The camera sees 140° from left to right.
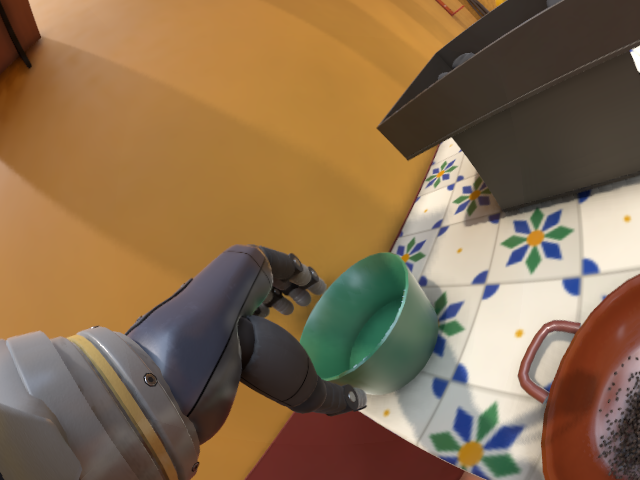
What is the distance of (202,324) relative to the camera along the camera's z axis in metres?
0.07

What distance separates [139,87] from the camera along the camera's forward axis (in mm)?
310

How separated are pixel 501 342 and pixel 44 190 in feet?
1.96

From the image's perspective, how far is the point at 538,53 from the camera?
3.96 inches

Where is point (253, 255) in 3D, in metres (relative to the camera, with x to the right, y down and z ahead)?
(-0.033, 0.008, 0.128)

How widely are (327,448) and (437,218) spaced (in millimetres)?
439

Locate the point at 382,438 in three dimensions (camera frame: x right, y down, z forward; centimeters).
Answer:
(12.3, 38.9, 39.9)

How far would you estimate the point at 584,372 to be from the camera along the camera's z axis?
0.09 meters

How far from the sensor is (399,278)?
1.030 ft

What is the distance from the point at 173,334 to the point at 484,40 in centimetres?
53.4

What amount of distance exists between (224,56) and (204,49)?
1.75 inches

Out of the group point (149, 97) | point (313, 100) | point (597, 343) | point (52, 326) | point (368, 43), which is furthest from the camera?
point (368, 43)

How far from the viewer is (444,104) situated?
0.18m

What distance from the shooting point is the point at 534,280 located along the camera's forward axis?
18.9 cm

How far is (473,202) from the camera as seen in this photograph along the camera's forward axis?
0.35 metres

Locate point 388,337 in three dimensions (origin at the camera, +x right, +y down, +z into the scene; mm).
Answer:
(57, 82, 204)

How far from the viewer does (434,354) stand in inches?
9.36

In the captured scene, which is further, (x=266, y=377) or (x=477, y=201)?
(x=477, y=201)

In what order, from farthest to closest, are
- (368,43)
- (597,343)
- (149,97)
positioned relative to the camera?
(368,43) > (149,97) > (597,343)

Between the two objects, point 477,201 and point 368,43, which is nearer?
point 477,201

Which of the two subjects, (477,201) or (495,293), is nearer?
(495,293)

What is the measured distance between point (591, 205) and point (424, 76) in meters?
0.29

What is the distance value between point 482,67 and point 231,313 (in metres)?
0.22
